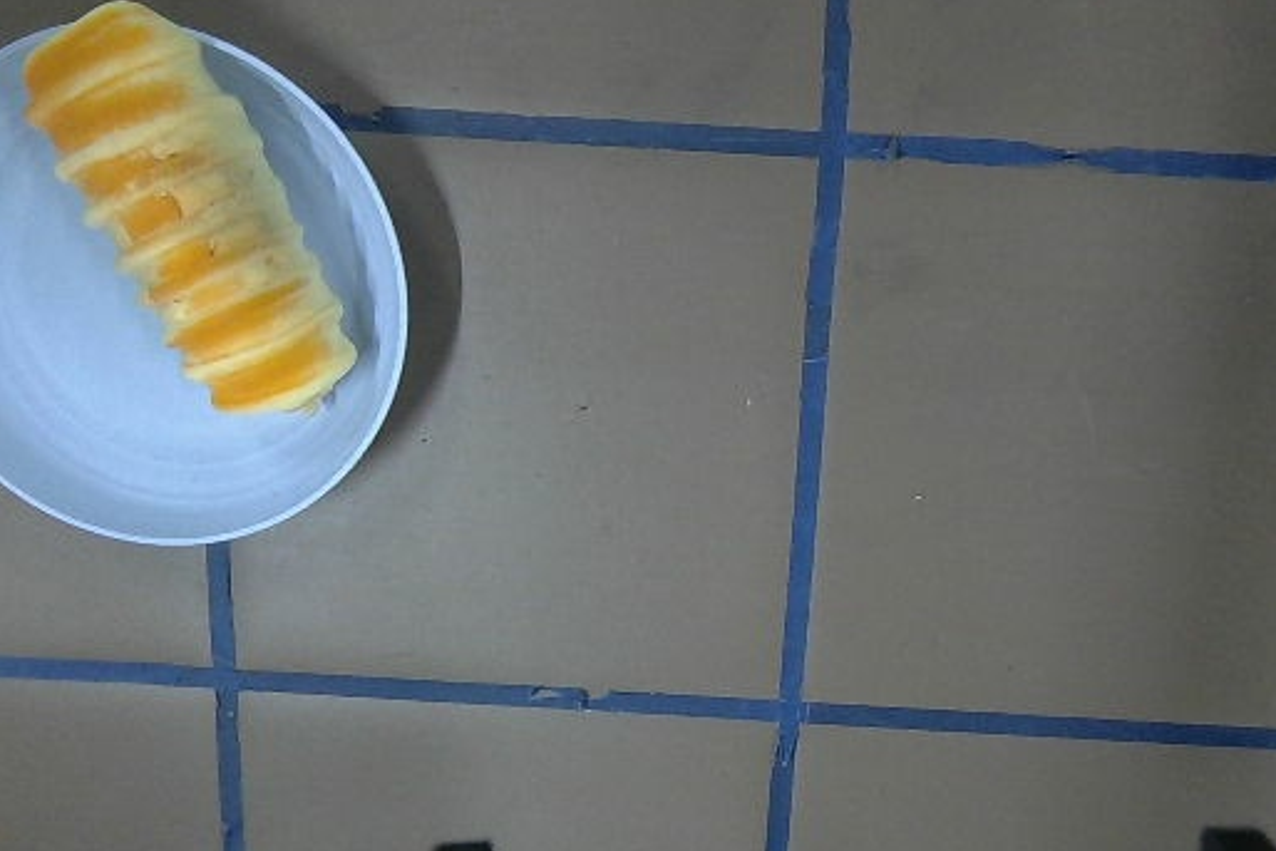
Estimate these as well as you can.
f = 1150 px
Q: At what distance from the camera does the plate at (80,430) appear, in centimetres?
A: roughly 46.8cm
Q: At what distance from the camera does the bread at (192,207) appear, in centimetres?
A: roughly 40.2cm
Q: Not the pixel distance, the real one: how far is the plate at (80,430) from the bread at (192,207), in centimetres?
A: roughly 12.9cm
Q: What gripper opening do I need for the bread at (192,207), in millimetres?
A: roughly 62mm
